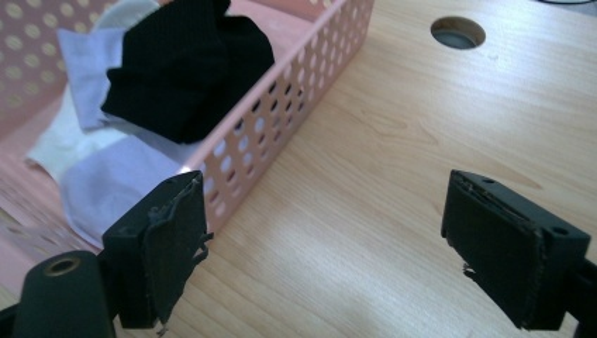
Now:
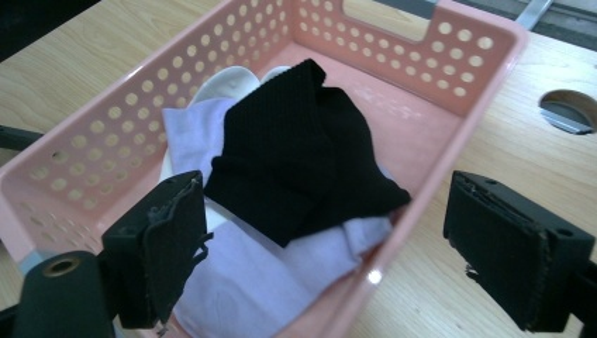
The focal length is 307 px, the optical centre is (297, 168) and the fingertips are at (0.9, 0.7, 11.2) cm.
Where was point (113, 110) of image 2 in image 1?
out of view
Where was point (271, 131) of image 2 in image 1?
[167, 41]
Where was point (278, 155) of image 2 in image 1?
[172, 59]
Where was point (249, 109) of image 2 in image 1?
[149, 25]
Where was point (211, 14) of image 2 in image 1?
out of view
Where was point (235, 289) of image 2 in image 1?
[134, 195]
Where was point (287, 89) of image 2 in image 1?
[186, 6]
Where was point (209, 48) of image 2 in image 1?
out of view
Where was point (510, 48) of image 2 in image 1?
out of view
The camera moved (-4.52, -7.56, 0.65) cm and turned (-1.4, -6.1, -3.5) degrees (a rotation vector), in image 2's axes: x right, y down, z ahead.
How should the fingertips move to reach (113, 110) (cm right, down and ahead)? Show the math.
Match in image 1: out of view, so can't triangulate
Estimated depth ≈ 21.4 cm
Right of the camera ≈ -13.0 cm
Down from the camera ≈ -4.1 cm
Offset = (right, down, depth) − fingertips = (-13.0, -4.1, 21.4) − (0.9, 0.7, 11.2) = (-13.9, -4.8, 10.2) cm
Between the fingers? no
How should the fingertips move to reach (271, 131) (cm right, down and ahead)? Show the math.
Match in image 1: (167, 41)
Lens distortion: small
Corrected for the turn = (167, 41) rotated by (1.4, 6.1, 3.5) degrees = (211, 30)
Disparity in y = 30 − 131 = -101 px
Pixels from centre = 30 − 168 = -138 px
Depth = (focal length × move down − pixels from centre × move ahead) ÷ disparity = (307 × (-7.56) − (-138) × 0.65) ÷ (-101) = (-2320.92 − (-89.7)) ÷ (-101) = -2231.22 ÷ (-101) = 22.1 cm
Right of the camera = (x − centre x) × depth ÷ focal length = (271 − 297) × 22.1 ÷ 307 = -1.9 cm
Down from the camera = (y − centre y) × depth ÷ focal length = (131 − 168) × 22.1 ÷ 307 = -2.7 cm
Offset = (right, down, depth) − fingertips = (-1.9, -2.7, 22.1) − (0.9, 0.7, 11.2) = (-2.8, -3.4, 10.9) cm
Between the fingers? no
